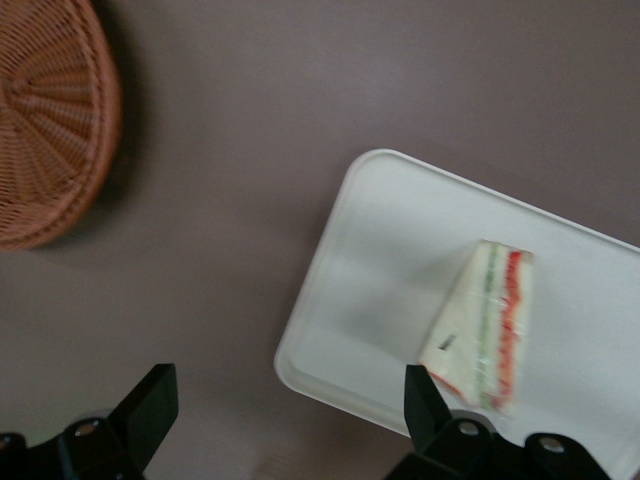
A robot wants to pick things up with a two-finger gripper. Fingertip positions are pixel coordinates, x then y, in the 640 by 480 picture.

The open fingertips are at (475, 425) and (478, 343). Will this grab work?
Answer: No

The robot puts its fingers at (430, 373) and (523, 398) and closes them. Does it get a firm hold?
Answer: Yes

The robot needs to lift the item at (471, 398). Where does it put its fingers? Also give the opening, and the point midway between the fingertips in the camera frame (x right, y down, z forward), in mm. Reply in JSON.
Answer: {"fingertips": [[428, 380], [528, 373]], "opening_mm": 81, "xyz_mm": [131, 111, 325]}

